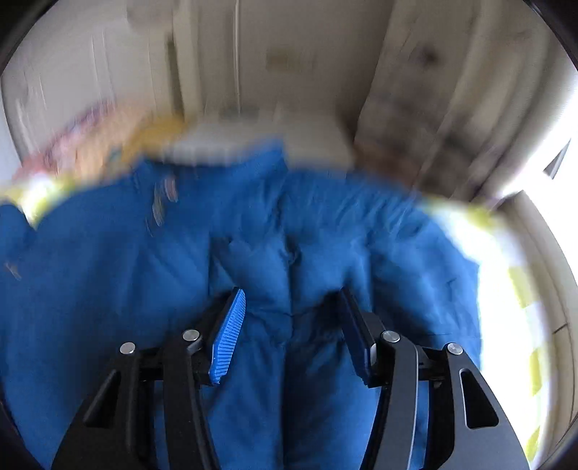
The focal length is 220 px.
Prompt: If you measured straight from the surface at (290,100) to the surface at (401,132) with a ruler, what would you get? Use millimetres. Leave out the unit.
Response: 475

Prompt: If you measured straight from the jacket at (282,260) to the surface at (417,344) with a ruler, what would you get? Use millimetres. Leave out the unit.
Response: 96

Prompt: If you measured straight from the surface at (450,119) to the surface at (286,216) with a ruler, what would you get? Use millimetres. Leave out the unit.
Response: 449

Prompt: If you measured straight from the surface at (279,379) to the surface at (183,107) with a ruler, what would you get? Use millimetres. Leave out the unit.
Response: 978

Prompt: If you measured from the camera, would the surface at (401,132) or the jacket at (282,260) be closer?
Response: jacket at (282,260)

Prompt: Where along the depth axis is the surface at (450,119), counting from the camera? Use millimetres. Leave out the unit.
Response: 332

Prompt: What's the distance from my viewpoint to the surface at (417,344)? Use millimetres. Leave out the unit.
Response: 100

